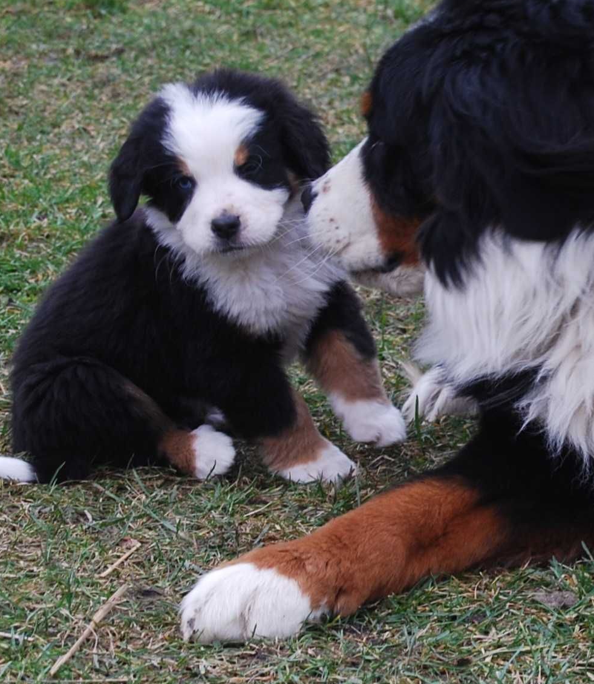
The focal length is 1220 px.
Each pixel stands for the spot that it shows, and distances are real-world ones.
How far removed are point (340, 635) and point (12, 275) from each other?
99.5 inches

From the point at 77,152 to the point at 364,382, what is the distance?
2.62 m

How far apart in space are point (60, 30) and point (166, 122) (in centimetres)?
381

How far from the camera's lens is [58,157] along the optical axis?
5.58 metres

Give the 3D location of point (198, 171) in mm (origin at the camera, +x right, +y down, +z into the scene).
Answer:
(-268, -463, 3318)

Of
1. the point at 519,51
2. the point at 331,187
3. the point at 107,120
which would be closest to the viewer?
the point at 519,51

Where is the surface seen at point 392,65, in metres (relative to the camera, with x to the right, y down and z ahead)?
(0.21, -0.62, 2.73)

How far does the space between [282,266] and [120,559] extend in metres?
1.01

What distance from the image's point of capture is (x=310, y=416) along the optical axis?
355 cm

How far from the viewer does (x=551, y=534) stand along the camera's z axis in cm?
279

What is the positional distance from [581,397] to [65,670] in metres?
1.25

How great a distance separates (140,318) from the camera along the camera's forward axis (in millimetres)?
3515

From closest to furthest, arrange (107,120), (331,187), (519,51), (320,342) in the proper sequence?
(519,51)
(331,187)
(320,342)
(107,120)

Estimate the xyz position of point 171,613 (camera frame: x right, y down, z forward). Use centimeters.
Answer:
(-28, 60, 269)

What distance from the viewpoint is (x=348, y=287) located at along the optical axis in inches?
143

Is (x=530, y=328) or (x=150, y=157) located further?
(x=150, y=157)

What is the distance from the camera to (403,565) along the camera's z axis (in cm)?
266

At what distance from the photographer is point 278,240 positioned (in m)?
3.47

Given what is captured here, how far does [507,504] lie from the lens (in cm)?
278

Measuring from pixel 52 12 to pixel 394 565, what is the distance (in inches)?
208

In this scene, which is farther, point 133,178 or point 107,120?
point 107,120

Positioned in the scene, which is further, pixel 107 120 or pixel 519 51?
pixel 107 120

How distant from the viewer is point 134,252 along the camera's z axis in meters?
3.56
